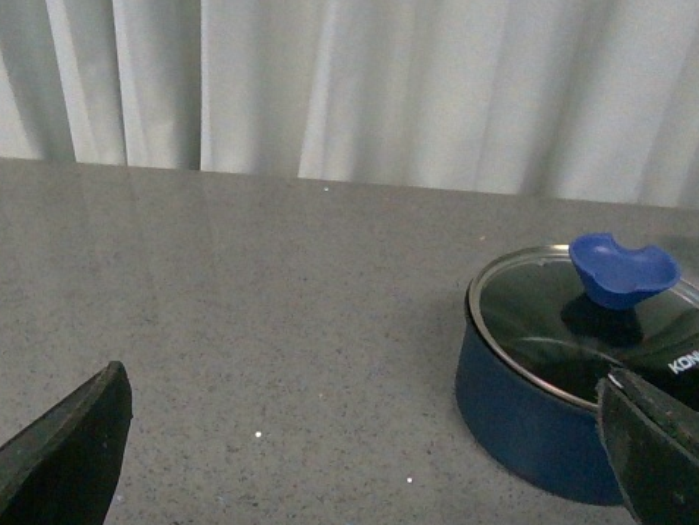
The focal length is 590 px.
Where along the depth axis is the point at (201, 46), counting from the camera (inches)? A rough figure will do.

The point at (201, 46) sits about 25 in away.

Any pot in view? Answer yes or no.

Yes

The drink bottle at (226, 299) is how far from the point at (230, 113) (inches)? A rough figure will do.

I don't see the drink bottle anywhere in the frame.

